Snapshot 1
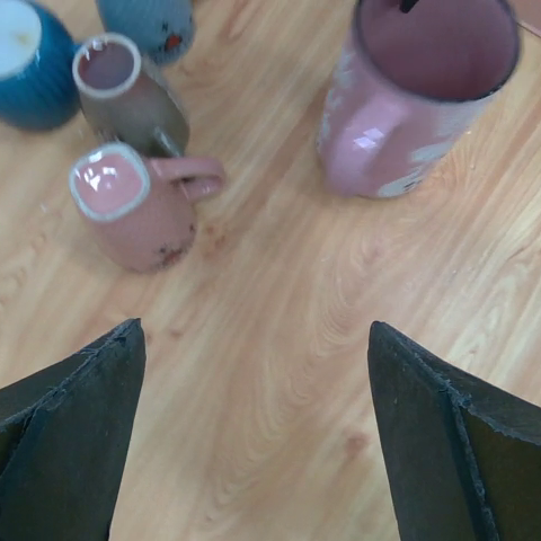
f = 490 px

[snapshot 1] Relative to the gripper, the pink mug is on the right.
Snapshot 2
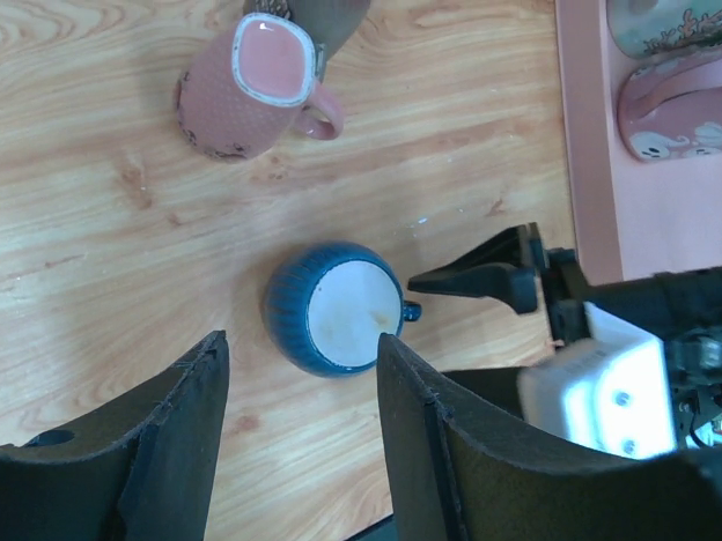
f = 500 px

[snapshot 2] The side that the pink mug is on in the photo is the left.
